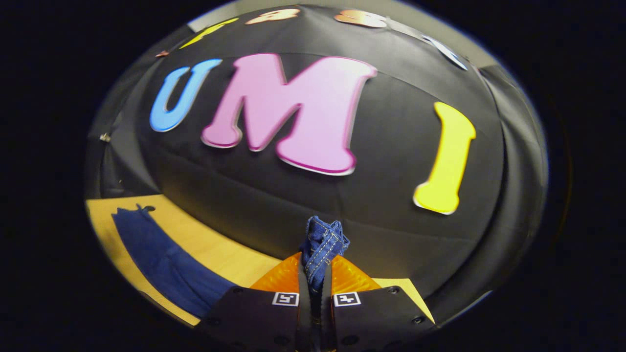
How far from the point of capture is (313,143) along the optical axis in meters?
0.258

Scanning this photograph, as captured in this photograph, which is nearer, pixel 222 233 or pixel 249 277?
pixel 249 277

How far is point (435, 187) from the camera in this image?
0.790 feet

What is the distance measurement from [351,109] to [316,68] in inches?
4.54

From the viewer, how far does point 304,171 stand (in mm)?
274

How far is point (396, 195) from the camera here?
259 millimetres

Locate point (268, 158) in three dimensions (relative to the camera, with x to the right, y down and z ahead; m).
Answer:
(-0.084, -0.045, 0.277)

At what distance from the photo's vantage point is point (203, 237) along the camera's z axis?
1.053ft

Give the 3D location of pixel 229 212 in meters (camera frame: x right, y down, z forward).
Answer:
(-0.202, 0.090, 0.330)

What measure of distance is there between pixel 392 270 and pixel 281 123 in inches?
18.21

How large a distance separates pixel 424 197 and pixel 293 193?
25.7cm

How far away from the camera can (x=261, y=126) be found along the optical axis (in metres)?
0.263

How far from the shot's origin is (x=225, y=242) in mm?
341

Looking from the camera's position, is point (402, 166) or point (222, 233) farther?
point (222, 233)

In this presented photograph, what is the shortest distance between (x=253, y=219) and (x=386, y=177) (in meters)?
0.290

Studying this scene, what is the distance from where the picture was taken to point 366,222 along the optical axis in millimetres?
281

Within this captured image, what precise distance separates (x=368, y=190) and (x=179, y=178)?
0.494 meters

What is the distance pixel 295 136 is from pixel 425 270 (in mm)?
519

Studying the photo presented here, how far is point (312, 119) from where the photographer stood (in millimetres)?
248

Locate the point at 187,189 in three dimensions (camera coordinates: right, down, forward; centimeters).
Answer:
(-35.7, 3.1, 33.8)
